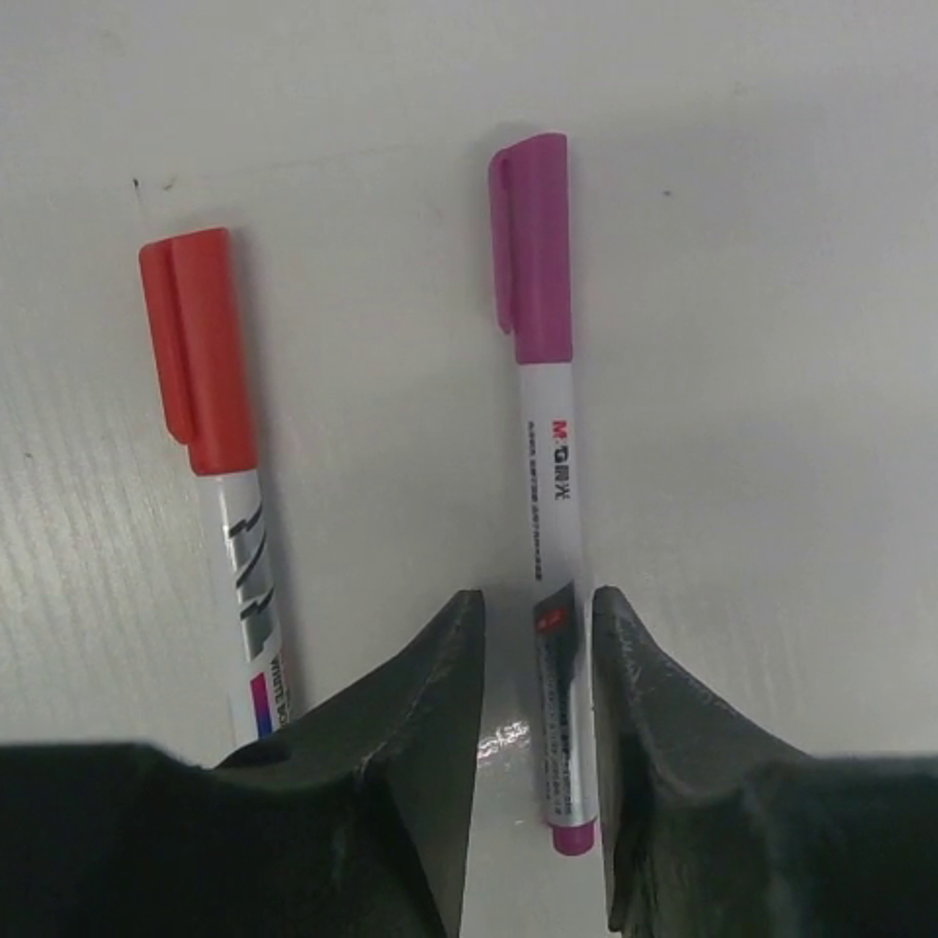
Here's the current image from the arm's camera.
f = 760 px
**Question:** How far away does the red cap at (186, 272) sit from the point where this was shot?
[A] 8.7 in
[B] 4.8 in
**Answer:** [B] 4.8 in

